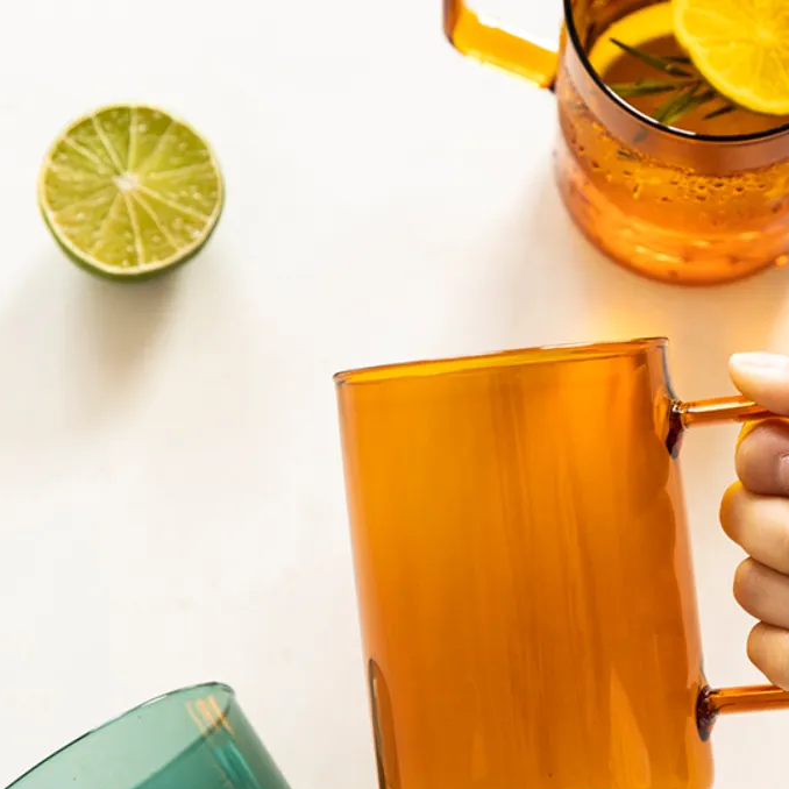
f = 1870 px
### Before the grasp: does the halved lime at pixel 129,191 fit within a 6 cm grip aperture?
yep

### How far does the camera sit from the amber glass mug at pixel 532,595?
approx. 42.4 cm

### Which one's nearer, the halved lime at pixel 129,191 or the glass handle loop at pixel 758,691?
the glass handle loop

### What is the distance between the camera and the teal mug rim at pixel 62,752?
approx. 44.5 cm

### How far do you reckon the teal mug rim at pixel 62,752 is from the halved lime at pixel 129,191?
approx. 16.8 cm

